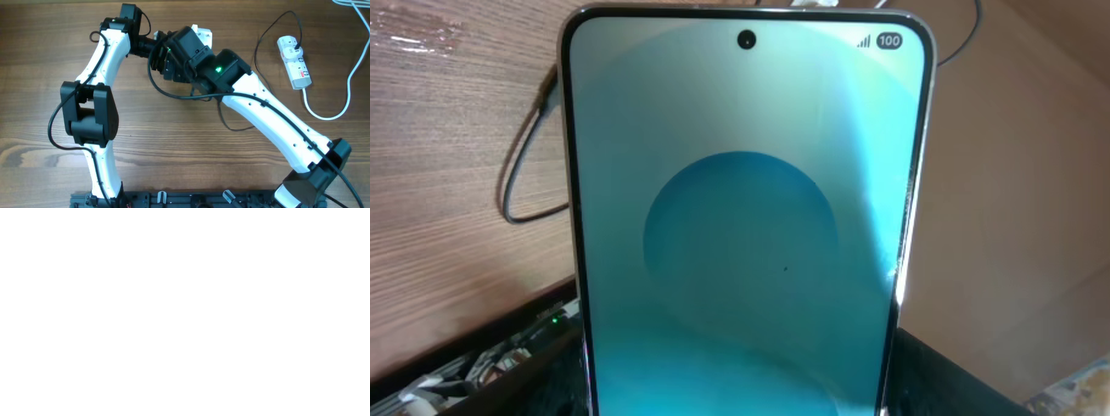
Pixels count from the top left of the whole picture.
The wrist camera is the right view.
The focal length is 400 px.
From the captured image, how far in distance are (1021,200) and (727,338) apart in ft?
2.86

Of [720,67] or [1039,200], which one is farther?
[1039,200]

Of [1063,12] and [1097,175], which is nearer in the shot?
[1063,12]

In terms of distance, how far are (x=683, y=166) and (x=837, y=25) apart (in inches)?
1.52

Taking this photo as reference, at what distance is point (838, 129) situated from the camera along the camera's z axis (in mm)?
76

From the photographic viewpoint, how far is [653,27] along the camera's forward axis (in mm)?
71

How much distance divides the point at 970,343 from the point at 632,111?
994 millimetres

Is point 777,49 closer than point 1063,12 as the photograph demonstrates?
Yes

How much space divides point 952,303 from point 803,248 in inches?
35.88

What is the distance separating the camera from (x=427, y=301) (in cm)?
31.6

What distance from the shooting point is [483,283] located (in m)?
0.37

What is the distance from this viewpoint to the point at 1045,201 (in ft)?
2.46

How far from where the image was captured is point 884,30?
7.1 centimetres

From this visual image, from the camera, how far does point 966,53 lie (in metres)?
0.74

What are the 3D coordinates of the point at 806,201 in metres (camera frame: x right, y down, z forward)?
(0.013, -0.001, 0.079)

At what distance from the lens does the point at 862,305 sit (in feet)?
0.28

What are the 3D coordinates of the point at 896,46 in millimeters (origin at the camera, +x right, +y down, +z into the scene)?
(29, -29, 72)

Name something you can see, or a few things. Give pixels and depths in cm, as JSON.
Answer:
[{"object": "phone", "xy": [737, 232], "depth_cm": 8.1}]
